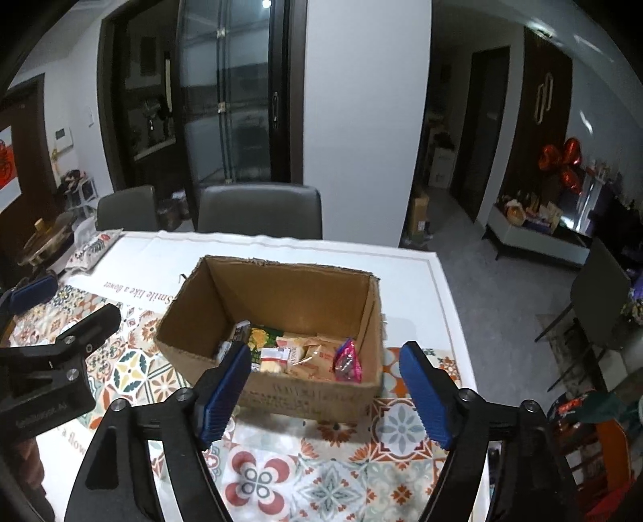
Question: Range to the brown cardboard box at pixel <281, 361>?
a. 0.332 m
b. 0.631 m
Answer: a

Question: Range to the point at <404, 146>?
a. 2.307 m
b. 1.093 m
Answer: b

Question: Range to the tiled tablecloth at pixel <261, 482>?
a. 0.423 m
b. 0.223 m
Answer: b

Question: Range to the point at <311, 442>?
a. 0.095 m
b. 0.161 m
c. 0.272 m
d. 0.461 m
Answer: c

Question: Range to the point at <355, 404>?
a. 0.223 m
b. 0.137 m
Answer: a

Question: Range to the point at <491, 267>?
a. 0.457 m
b. 0.899 m
c. 3.470 m
d. 1.766 m
Answer: d

